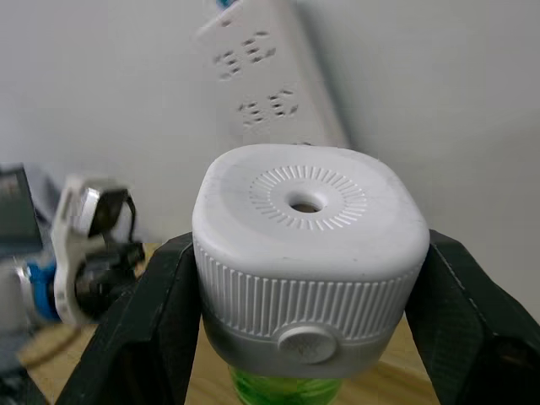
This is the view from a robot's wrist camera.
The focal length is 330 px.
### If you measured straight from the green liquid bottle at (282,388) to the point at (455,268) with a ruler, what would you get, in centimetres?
Roughly 5.6 cm.

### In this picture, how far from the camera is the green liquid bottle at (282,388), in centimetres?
It's 9.0 cm away.

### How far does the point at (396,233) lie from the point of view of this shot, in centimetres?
Maybe 7.3 cm.

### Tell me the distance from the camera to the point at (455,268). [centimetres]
The depth is 6.9 cm.

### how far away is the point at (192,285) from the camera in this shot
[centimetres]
Somewhere near 8.2 cm.

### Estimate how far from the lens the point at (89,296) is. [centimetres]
Looks like 25.1 cm.

